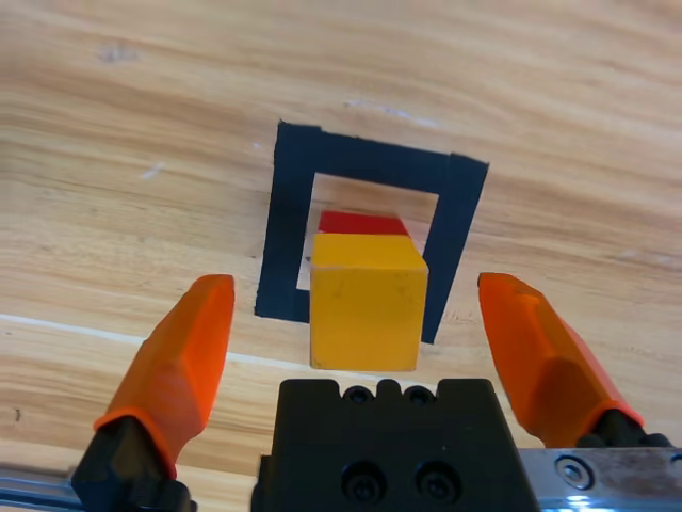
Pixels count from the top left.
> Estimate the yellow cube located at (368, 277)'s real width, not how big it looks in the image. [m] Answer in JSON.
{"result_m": 0.038}
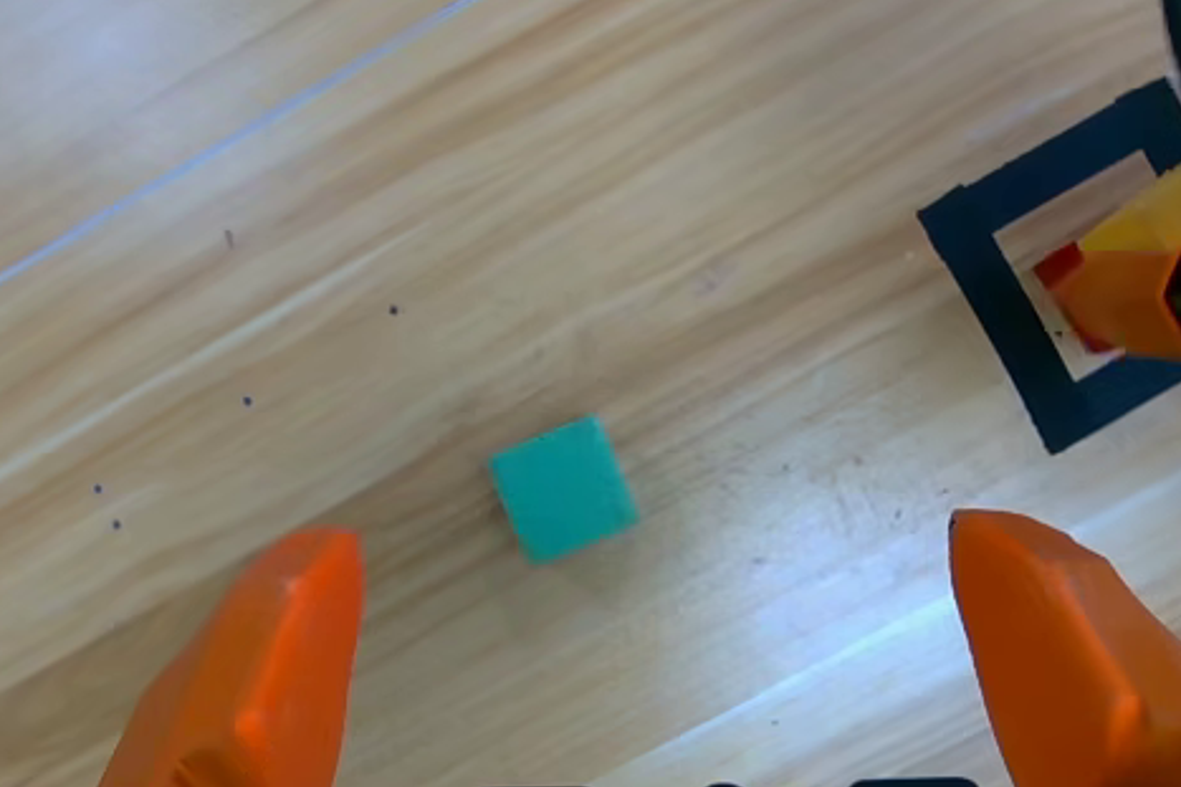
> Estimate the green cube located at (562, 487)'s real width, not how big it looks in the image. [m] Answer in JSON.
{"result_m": 0.039}
